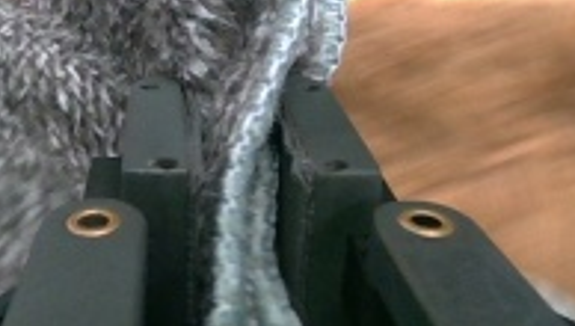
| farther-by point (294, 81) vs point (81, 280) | 0.045 m |
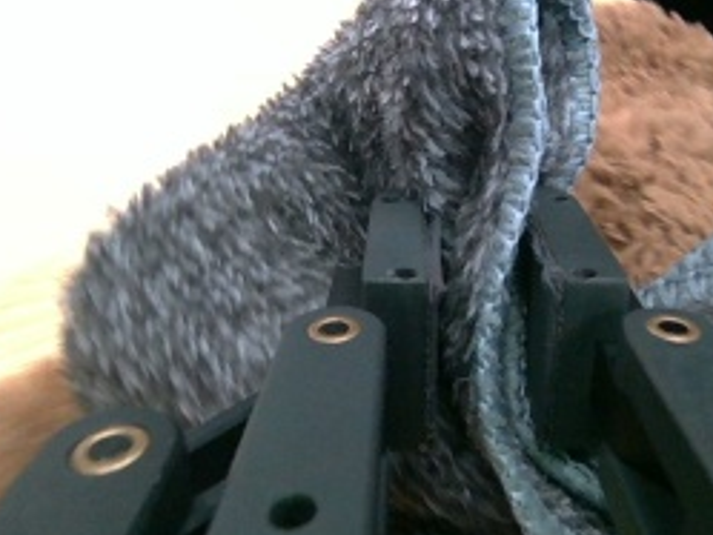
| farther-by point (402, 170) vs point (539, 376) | 0.024 m |
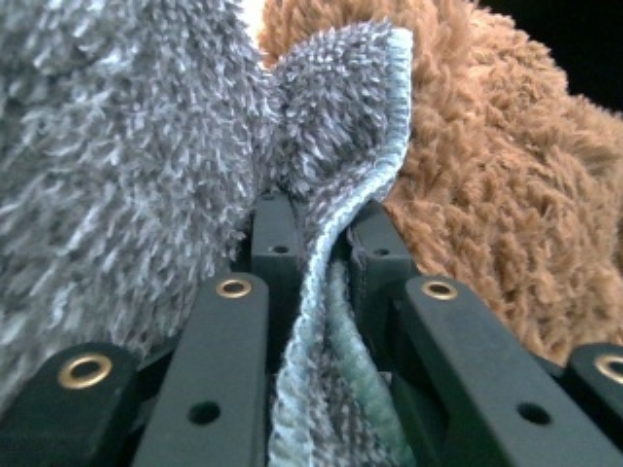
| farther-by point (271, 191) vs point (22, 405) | 0.070 m |
